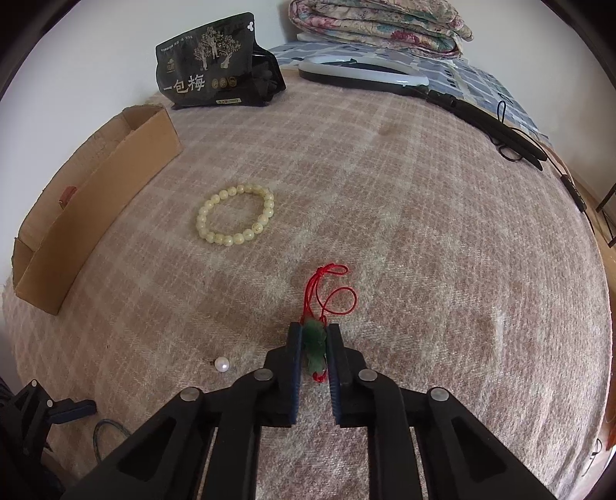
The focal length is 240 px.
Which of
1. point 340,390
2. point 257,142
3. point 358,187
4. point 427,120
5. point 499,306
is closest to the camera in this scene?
point 340,390

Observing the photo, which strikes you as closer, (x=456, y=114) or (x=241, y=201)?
(x=241, y=201)

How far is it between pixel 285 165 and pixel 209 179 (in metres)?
0.071

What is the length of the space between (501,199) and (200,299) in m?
0.273

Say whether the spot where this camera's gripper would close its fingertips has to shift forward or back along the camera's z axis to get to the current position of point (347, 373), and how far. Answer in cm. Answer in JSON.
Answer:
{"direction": "back", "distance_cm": 4.8}

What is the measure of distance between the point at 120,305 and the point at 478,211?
0.300 m

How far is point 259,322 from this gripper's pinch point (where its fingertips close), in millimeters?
30

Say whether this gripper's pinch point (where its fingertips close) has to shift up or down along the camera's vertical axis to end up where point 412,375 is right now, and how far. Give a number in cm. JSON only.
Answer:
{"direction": "down", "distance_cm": 2.2}

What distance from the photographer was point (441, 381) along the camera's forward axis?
0.107 metres

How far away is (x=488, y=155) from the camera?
0.206 m

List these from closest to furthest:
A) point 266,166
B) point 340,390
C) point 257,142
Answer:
point 340,390 < point 266,166 < point 257,142

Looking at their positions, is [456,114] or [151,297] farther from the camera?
[456,114]

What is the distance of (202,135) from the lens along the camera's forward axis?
0.240m

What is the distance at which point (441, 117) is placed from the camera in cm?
24.5

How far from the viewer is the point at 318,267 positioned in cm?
14.4

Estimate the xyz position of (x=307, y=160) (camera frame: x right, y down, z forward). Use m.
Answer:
(-0.002, -0.095, 0.195)

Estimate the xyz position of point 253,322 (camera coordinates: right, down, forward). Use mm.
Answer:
(-32, 32, 131)

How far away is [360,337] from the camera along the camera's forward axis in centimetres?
12.3

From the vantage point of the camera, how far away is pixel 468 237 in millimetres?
149

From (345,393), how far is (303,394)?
0.155 ft

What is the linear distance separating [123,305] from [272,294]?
121 mm

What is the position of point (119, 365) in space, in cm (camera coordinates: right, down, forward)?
(-13.6, 7.0, 11.8)

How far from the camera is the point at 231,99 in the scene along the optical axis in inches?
10.56

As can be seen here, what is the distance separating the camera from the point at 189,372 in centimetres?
11.8

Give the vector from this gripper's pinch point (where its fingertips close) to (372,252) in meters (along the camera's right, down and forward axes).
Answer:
(0.039, -0.046, 0.018)

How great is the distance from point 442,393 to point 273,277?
111mm

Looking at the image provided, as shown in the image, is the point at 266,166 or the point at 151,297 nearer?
the point at 151,297
